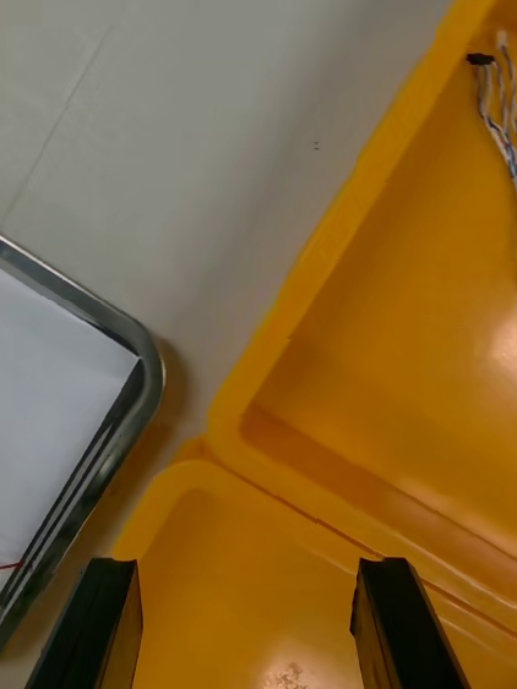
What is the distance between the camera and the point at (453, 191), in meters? about 0.288 m
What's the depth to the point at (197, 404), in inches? about 12.0 in
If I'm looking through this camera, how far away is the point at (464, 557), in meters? about 0.269 m
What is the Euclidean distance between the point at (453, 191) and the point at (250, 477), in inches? about 8.0 in
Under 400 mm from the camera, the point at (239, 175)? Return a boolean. true
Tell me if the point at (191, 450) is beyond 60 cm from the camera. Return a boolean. false
